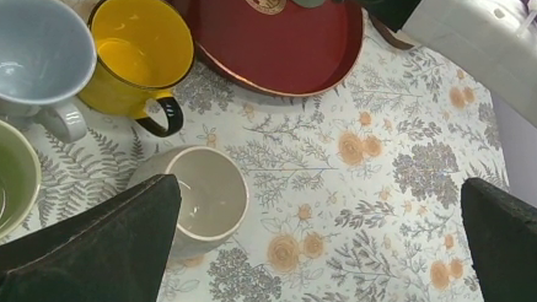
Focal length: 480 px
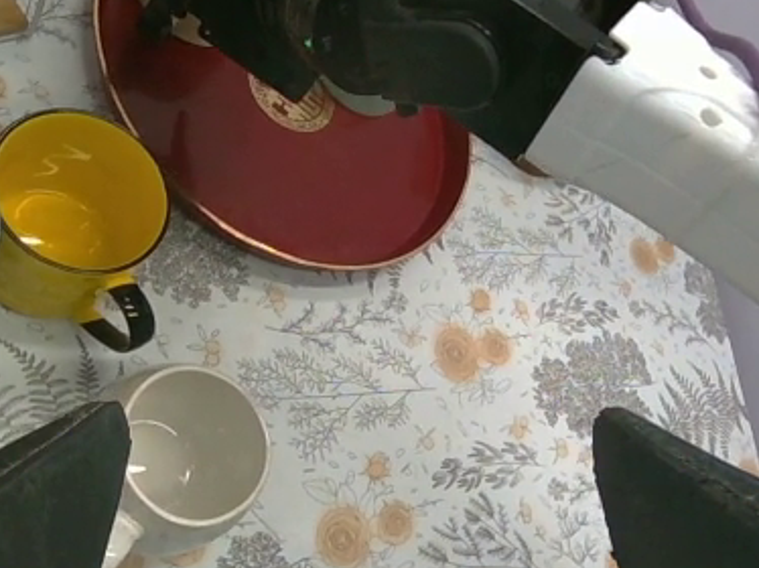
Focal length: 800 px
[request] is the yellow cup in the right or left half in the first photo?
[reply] Left
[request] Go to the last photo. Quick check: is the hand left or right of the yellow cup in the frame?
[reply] Right
